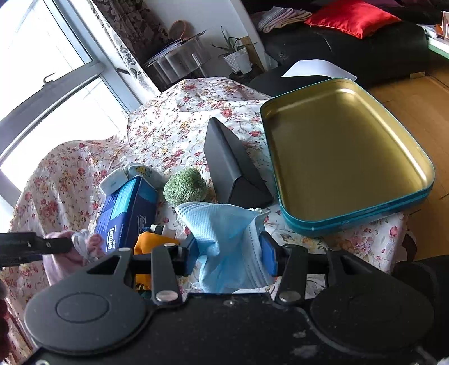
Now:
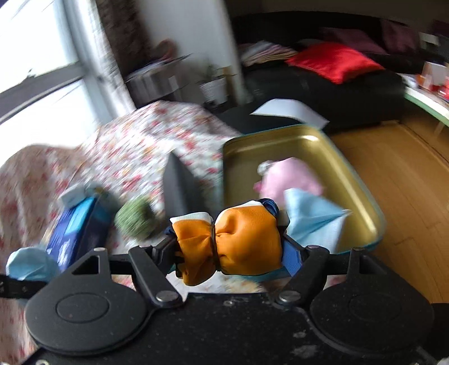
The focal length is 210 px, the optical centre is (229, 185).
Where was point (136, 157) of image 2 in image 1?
[173, 134]
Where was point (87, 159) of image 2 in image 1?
[123, 146]
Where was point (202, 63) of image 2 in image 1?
[221, 36]
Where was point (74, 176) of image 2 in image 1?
[112, 165]
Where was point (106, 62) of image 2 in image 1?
[121, 54]
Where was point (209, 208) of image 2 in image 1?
[259, 169]
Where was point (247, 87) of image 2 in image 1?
[269, 54]
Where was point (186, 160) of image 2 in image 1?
[226, 127]
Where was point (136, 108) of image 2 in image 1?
[161, 91]
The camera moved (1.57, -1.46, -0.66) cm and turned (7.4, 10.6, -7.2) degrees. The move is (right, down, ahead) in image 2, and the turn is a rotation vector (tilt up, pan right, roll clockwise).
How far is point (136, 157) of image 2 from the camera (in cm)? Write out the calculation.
Match in image 1: (173, 134)
Lens distortion: too large to triangulate
Depth by eye ≈ 48.1 cm
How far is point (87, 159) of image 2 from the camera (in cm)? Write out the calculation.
Match in image 1: (123, 146)
Lens distortion: too large to triangulate
Depth by eye ≈ 55.3 cm
